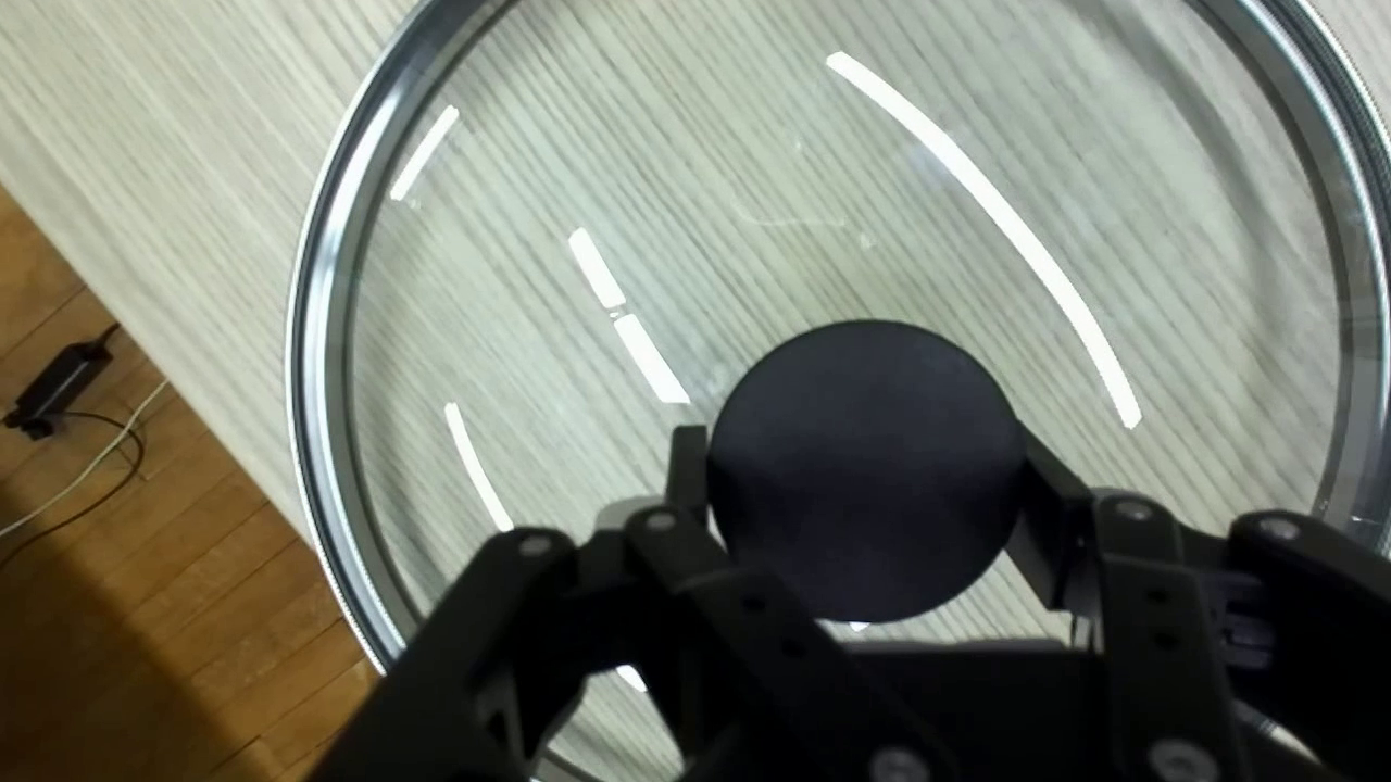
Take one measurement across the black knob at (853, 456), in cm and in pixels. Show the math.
Real size ≈ 5.7 cm
Edge pixels: (746, 376), (993, 561)
Size in the image = sqrt((993 - 746)^2 + (561 - 376)^2) = 309 px
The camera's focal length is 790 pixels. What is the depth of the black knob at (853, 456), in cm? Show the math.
Distance from the camera = focal length * real size / size in the image = 790 * 5.7 / 309 = 14.6 cm
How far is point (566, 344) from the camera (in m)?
0.23
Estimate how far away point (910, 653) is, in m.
0.09
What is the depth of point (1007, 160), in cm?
21.1
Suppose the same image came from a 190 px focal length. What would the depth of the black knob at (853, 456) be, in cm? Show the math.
Distance from the camera = focal length * real size / size in the image = 190 * 5.7 / 309 = 3.5 cm
